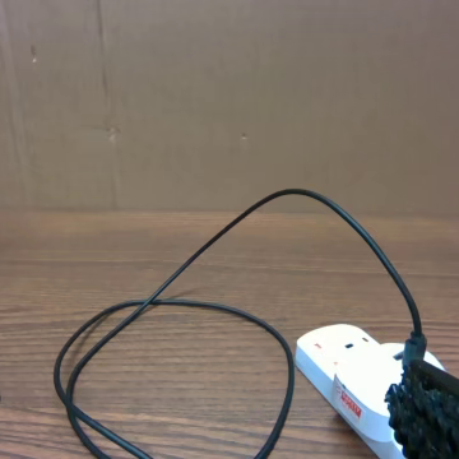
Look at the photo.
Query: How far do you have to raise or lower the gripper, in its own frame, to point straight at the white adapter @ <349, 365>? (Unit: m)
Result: 0.127 down
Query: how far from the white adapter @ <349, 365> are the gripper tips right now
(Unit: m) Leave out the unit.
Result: 0.214
